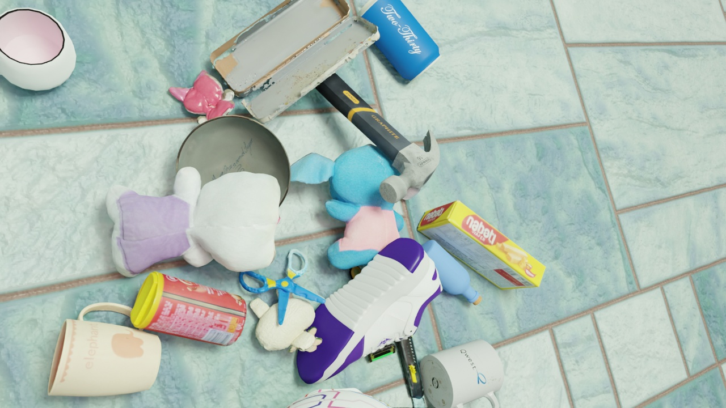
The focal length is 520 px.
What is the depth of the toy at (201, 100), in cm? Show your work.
Edge pixels: (168, 89), (234, 106)
True span across the view: about 9.5 cm
Apparent span = sqrt((234 - 168)^2 + (106 - 89)^2) = 68 px
Distance = focal length * true span / apparent span = 520 * 9.5 / 68 = 72.6 cm
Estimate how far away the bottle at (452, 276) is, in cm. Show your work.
Edge pixels: (423, 243), (477, 304)
True span across the view: about 13.2 cm
Apparent span = sqrt((477 - 423)^2 + (304 - 243)^2) = 81 px
Distance = focal length * true span / apparent span = 520 * 13.2 / 81 = 84.7 cm
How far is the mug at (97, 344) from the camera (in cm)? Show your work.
Edge pixels: (55, 349), (161, 349)
True span across the view: about 12.3 cm
Apparent span = 161 - 55 = 106 px
Distance = focal length * true span / apparent span = 520 * 12.3 / 106 = 60.3 cm
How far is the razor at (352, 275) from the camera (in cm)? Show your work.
Edge pixels: (362, 266), (382, 357)
True span across the view: about 14.1 cm
Apparent span = sqrt((382 - 362)^2 + (357 - 266)^2) = 93 px
Distance = focal length * true span / apparent span = 520 * 14.1 / 93 = 78.8 cm
